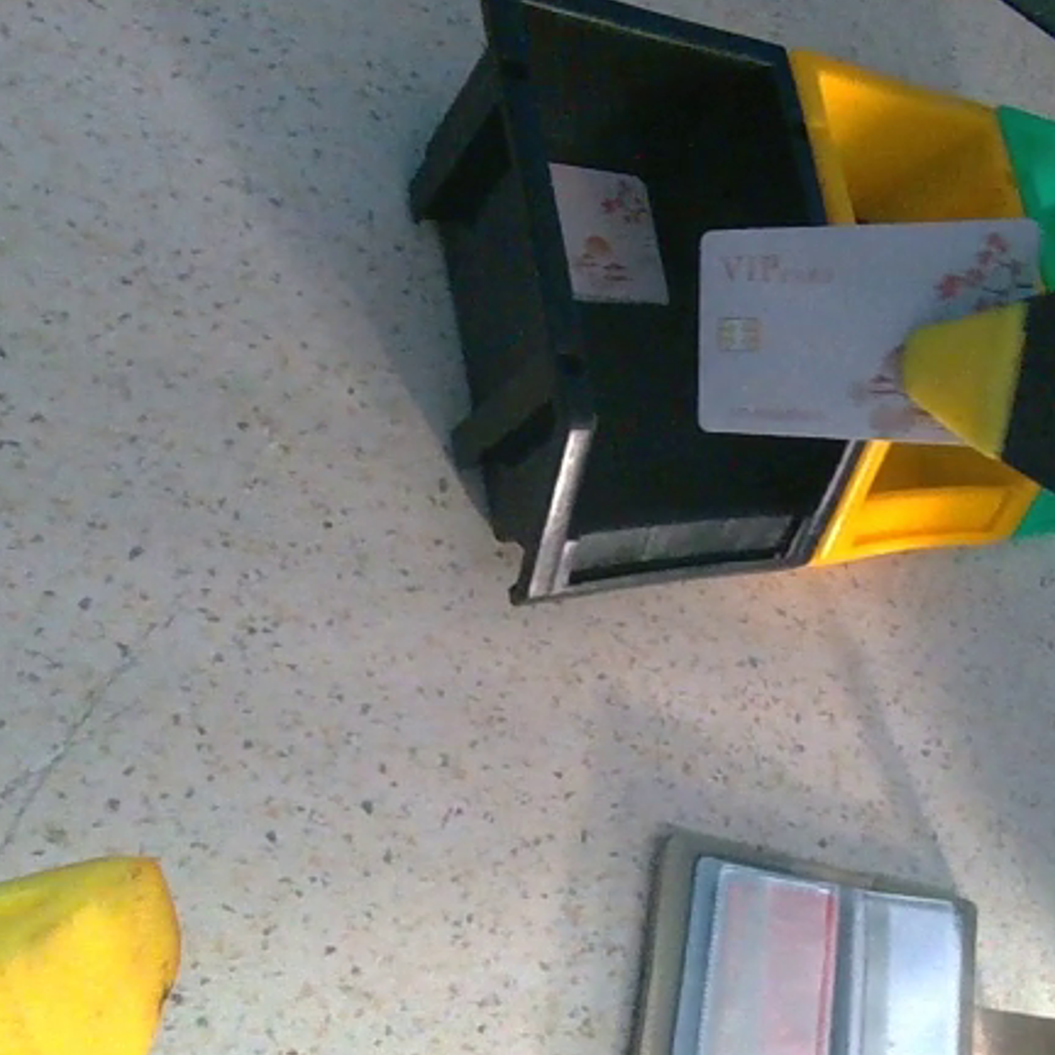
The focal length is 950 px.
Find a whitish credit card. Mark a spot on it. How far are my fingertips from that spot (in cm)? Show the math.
Where the fingertips would meet: at (642, 917), depth ≈ 9.3 cm
Whitish credit card: at (863, 326), depth ≈ 24.0 cm
Ahead = object depth - fingertip depth = 24.0 - 9.3 = 14.7 cm
Right of the fingertips ≈ 5.8 cm
Down from the fingertips ≈ -9.5 cm
Total distance = √(ahead² + right² + down²) = √(14.7² + 5.8² + (-9.5)²) = 18.4 cm
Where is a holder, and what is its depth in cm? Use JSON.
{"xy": [692, 963], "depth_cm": 31.3}
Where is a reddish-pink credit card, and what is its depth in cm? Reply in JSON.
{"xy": [765, 1012], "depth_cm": 32.3}
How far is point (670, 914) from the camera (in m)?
0.317
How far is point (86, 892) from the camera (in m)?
0.081
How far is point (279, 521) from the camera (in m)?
0.285
